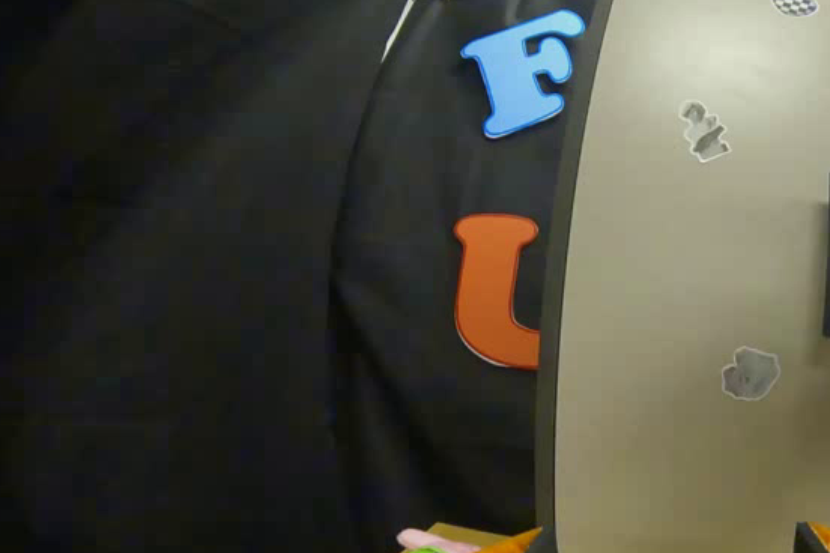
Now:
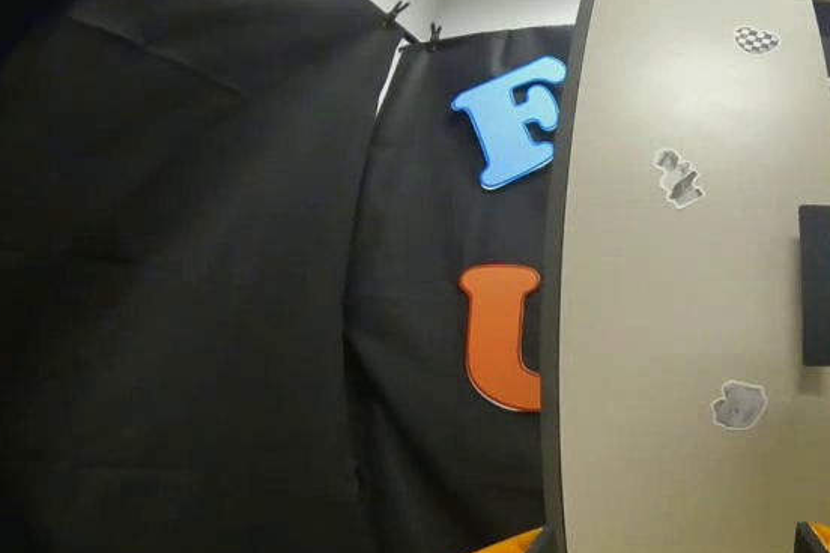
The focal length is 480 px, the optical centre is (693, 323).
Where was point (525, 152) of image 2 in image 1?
[533, 102]
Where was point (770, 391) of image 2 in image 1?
[784, 361]
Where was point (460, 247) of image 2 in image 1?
[457, 195]
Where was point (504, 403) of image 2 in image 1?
[493, 358]
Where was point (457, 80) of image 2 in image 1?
[469, 29]
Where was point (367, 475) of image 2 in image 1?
[346, 430]
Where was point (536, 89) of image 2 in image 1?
[549, 41]
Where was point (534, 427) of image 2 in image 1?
[527, 386]
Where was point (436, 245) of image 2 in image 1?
[433, 192]
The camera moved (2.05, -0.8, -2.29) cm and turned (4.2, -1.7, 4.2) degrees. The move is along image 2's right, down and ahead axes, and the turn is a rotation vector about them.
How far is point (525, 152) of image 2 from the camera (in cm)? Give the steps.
In image 1: (533, 102)
Lens distortion: too large to triangulate
Estimated depth ≈ 84.9 cm
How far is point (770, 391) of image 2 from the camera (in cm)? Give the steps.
In image 1: (784, 361)
Lens distortion: too large to triangulate
Estimated depth ≈ 37.6 cm
